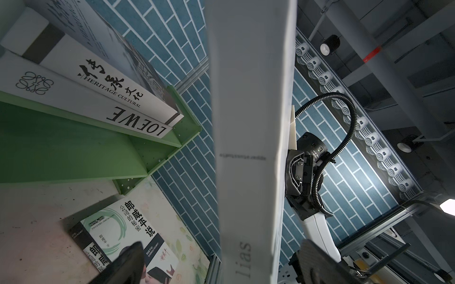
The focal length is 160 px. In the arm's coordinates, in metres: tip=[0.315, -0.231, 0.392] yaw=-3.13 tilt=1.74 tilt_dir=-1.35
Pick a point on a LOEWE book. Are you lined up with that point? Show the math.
LOEWE book: at (86, 102)
Spot straight below the gripper: below the picture
Offset right in the picture ~ -0.185 m
Offset up in the picture ~ 0.142 m
Picture right, in the arm's axes = (cos(yaw), sin(yaw)) = (cos(-3.13), sin(-3.13)) = (-1.000, -0.012)
Picture up, in the arm's axes = (-sin(yaw), cos(yaw)) = (0.012, -1.000)
Move = offset right * picture right + offset up * picture up = -0.185 * (-1.000, -0.012) + 0.142 * (0.012, -1.000) = (0.187, -0.140) m
New position = tip + move = (0.315, -0.231) + (0.187, -0.140) = (0.502, -0.371) m
Length of the move = sqrt(0.187**2 + (-0.140)**2) = 0.234 m
Lined up (within 0.02 m)? 0.234 >= 0.02, so no
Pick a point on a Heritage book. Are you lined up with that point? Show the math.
Heritage book: at (111, 86)
Spot straight below the gripper: below the picture
Offset right in the picture ~ -0.182 m
Offset up in the picture ~ 0.152 m
Picture right, in the arm's axes = (cos(yaw), sin(yaw)) = (cos(-3.13), sin(-3.13)) = (-1.000, -0.012)
Picture up, in the arm's axes = (-sin(yaw), cos(yaw)) = (0.012, -1.000)
Move = offset right * picture right + offset up * picture up = -0.182 * (-1.000, -0.012) + 0.152 * (0.012, -1.000) = (0.184, -0.150) m
New position = tip + move = (0.315, -0.231) + (0.184, -0.150) = (0.499, -0.381) m
Length of the move = sqrt(0.184**2 + (-0.150)**2) = 0.237 m
Lined up (within 0.02 m)? 0.237 >= 0.02, so no
